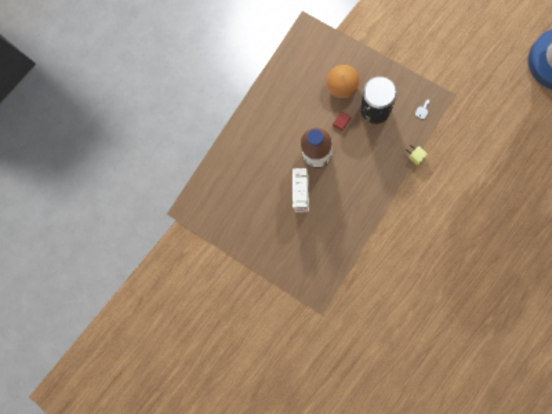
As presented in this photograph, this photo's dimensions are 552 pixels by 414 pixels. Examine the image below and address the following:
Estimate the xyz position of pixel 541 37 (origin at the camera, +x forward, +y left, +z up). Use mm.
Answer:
(1173, -569, 362)

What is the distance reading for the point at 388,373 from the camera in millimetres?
1156

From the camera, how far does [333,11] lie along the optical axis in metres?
1.968

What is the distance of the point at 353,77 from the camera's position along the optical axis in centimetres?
117.7

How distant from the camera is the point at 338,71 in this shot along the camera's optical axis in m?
1.178

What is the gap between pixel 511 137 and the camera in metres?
1.188

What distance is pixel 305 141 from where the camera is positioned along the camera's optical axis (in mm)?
1101

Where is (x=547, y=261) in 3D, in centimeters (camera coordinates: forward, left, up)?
(115.0, -55.4, -10.9)

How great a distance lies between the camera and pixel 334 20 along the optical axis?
196.3cm

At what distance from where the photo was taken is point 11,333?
1937 millimetres
